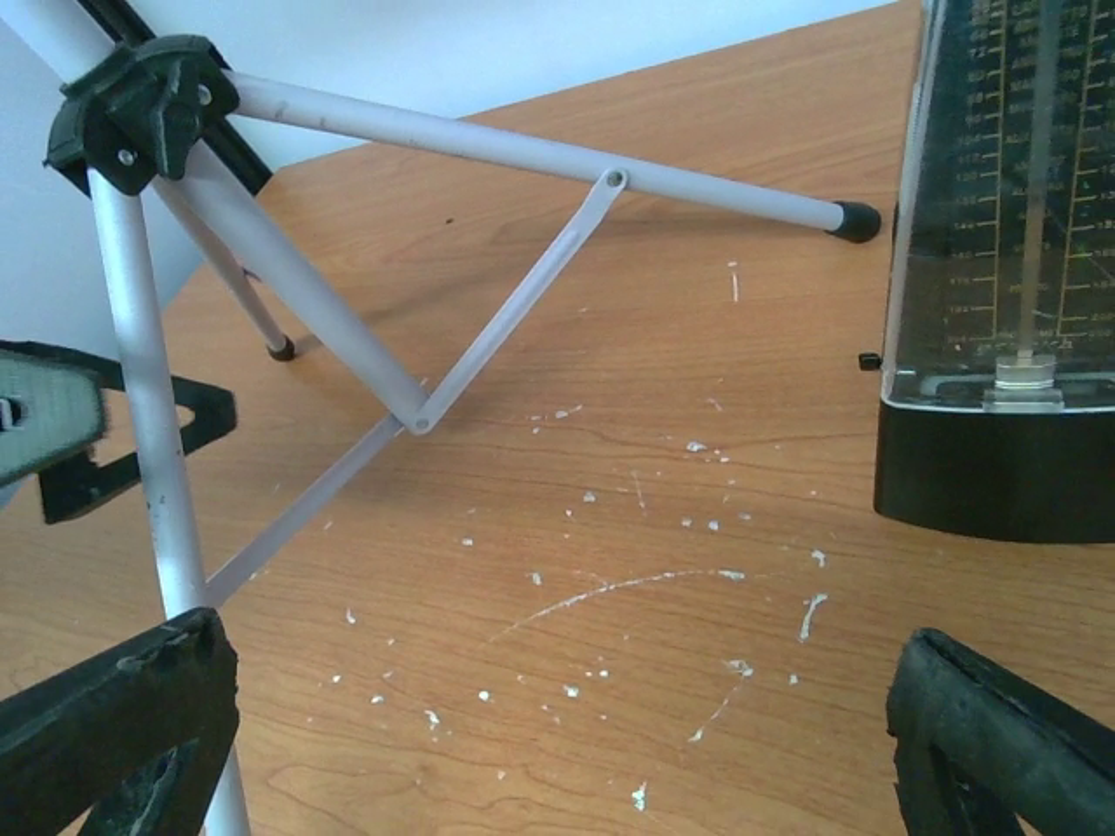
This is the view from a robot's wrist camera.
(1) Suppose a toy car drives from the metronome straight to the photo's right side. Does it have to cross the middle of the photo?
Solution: no
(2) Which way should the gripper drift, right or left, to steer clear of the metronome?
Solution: left
